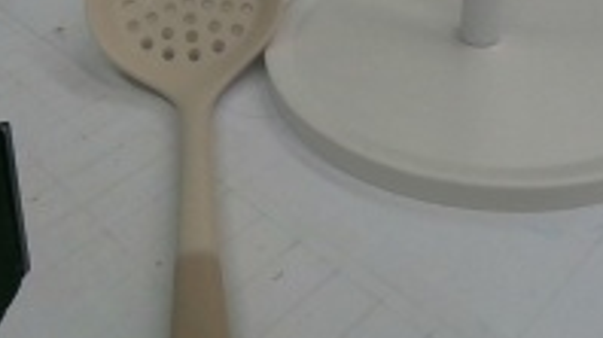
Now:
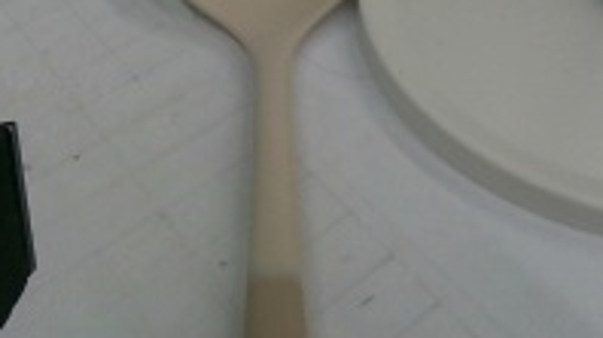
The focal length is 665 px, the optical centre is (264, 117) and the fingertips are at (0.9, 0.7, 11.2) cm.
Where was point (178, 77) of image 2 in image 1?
[119, 132]
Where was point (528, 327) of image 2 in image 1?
[411, 280]
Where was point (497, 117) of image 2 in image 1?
[380, 129]
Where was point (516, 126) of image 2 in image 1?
[395, 134]
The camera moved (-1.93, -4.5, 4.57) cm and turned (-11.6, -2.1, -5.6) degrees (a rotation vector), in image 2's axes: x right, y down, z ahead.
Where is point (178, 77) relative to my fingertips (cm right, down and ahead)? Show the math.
Same point in image 1: (119, 132)
Lens distortion: small
With the camera's turn undone = (119, 132) rotated by (11.6, 2.1, 5.6) degrees = (148, -17)
Disparity in y = -17 - 77 = -94 px
Pixels from centre = -17 - 117 = -134 px
Depth = (focal length · move down - pixels from centre · move ahead) / disparity = (665 · (-4.5) - (-134) · 4.57) / (-94) = (-2992.5 - (-612.38)) / (-94) = -2380.12 / (-94) = 25.3 cm
Right of the camera = (x - centre x) · depth / focal length = (178 - 264) · 25.3 / 665 = -3.3 cm
Down from the camera = (y - centre y) · depth / focal length = (77 - 117) · 25.3 / 665 = -1.5 cm
Offset = (right, down, depth) - fingertips = (-3.3, -1.5, 25.3) - (0.9, 0.7, 11.2) = (-4.2, -2.2, 14.1) cm
If I closed now, would that point be between the fingertips? no
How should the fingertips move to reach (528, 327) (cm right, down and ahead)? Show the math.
Same point in image 1: (411, 280)
Lens distortion: small
With the camera's turn undone = (411, 280) rotated by (11.6, 2.1, 5.6) degrees = (422, 157)
Disparity in y = 157 - 327 = -170 px
Pixels from centre = 157 - 117 = 40 px
Depth = (focal length · move down - pixels from centre · move ahead) / disparity = (665 · (-4.5) - 40 · 4.57) / (-170) = (-2992.5 - 182.8) / (-170) = -3175.3 / (-170) = 18.7 cm
Right of the camera = (x - centre x) · depth / focal length = (528 - 264) · 18.7 / 665 = 7.4 cm
Down from the camera = (y - centre y) · depth / focal length = (327 - 117) · 18.7 / 665 = 5.9 cm
Offset = (right, down, depth) - fingertips = (7.4, 5.9, 18.7) - (0.9, 0.7, 11.2) = (6.5, 5.2, 7.5) cm
If I closed now, would that point be between the fingertips? no
